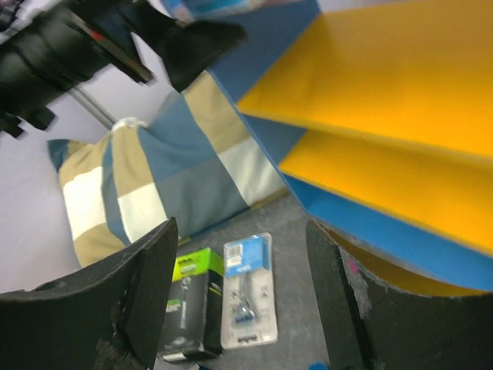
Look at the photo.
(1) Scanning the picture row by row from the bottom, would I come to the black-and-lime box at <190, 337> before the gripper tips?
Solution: yes
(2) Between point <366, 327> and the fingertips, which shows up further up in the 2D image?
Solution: the fingertips
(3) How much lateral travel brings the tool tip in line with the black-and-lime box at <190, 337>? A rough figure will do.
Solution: 0.09 m left
